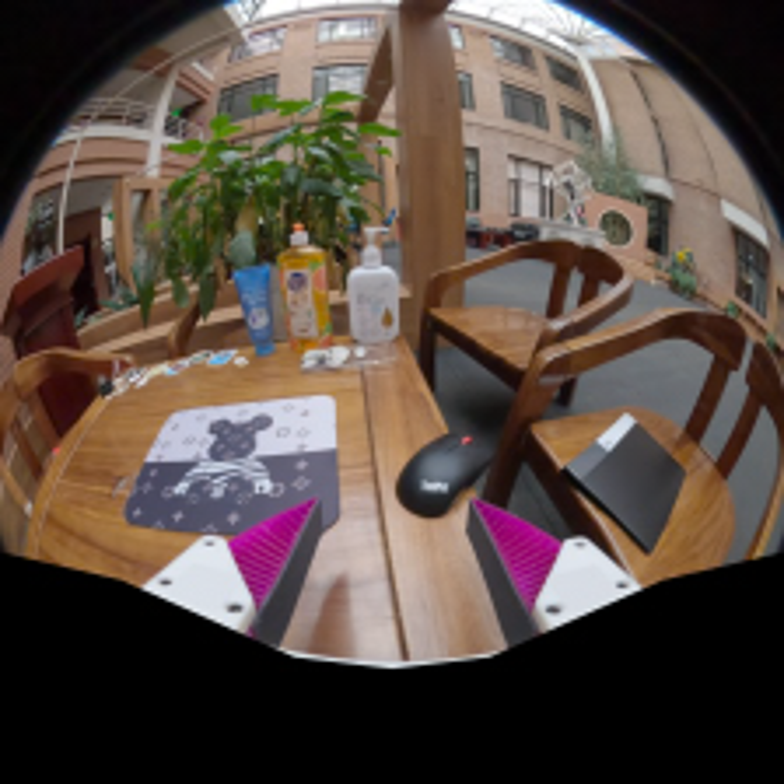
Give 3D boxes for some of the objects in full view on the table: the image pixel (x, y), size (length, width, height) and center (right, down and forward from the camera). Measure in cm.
1. black computer mouse: [435, 477]; [9.3, 4.8, 2.9]; [4.7, 7.2, 25.9] cm

